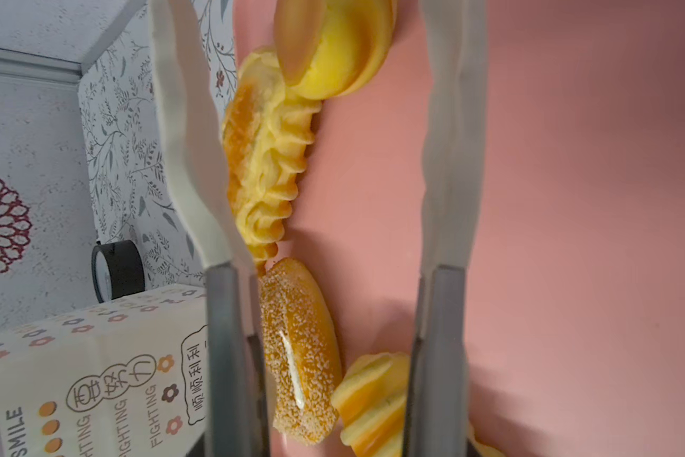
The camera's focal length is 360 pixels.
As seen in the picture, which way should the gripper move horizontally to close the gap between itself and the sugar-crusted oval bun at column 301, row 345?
left
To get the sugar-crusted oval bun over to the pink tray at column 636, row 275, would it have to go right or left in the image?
right
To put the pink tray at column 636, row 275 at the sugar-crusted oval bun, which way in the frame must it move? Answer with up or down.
down
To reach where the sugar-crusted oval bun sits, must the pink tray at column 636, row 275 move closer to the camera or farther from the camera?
farther
